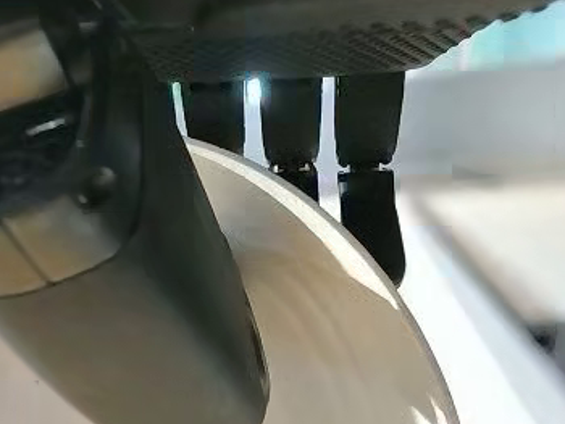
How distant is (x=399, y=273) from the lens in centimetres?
12.4

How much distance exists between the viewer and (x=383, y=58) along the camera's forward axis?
3.39 inches

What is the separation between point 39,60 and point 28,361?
0.042 m

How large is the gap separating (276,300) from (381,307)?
25 millimetres

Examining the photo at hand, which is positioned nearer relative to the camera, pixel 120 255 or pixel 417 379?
pixel 120 255

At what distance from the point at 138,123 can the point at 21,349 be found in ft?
0.117

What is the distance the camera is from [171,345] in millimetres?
71

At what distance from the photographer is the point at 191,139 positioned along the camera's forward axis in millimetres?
114

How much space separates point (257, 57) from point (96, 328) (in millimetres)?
49

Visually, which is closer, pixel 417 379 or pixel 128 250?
pixel 128 250

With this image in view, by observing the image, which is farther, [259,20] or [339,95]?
[339,95]

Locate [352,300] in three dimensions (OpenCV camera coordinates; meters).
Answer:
(0.016, 0.020, 0.109)

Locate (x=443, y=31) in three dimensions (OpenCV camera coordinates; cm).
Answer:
(2.3, -2.5, 7.5)

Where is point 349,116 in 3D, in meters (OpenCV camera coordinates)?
(0.016, -0.023, 0.125)

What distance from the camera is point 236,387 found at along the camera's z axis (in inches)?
3.29

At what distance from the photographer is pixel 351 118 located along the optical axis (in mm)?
125

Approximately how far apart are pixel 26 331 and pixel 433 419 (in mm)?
87

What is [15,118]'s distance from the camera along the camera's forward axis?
5.3cm

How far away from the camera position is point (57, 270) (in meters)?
0.056

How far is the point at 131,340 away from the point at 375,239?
0.076 meters

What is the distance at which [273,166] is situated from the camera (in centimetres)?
13.0
